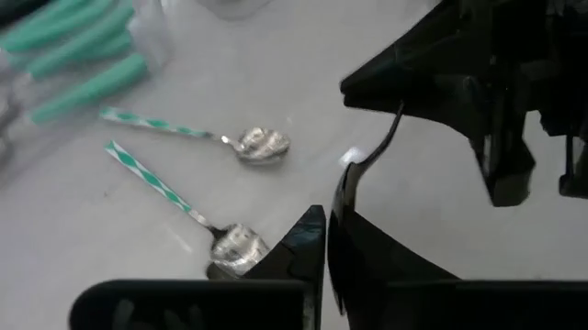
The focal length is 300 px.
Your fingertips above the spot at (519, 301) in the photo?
Yes.
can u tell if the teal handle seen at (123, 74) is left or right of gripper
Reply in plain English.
In the photo, the teal handle seen at (123, 74) is found to the left of the gripper.
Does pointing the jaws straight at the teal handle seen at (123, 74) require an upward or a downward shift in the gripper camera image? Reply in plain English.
From the wrist cam's viewpoint, getting the tool on the teal handle seen at (123, 74) means going up.
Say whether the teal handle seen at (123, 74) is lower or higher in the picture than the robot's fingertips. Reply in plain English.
In the picture, the teal handle seen at (123, 74) appears higher than the robot's fingertips.
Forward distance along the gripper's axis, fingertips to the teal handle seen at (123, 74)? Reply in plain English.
Ignoring sideways offset, the teal handle seen at (123, 74) is ahead of the fingertips along the gripper's axis by 19.5cm.
